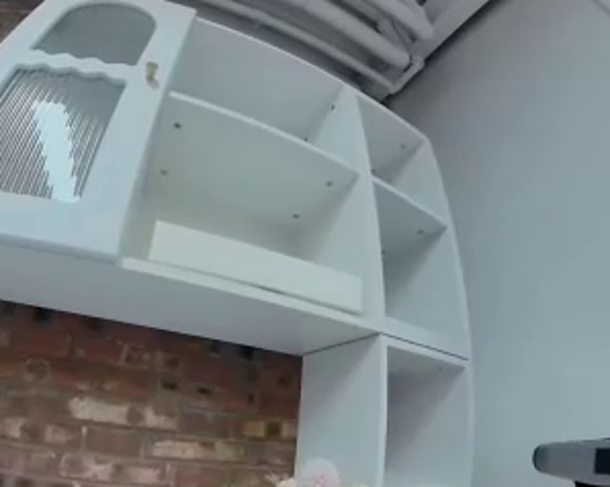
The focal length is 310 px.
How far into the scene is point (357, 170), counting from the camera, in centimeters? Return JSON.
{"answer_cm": 67.0}
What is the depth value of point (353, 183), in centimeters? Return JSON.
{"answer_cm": 68.0}
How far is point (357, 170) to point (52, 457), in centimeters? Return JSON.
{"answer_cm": 82.7}
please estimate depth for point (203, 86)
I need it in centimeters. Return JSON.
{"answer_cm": 79.6}
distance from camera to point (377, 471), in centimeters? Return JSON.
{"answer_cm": 38.9}
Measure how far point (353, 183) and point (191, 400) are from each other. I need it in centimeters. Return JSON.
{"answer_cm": 56.6}
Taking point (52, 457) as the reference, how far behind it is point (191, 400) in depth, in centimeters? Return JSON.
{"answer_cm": 20.8}
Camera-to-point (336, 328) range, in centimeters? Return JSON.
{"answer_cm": 49.1}
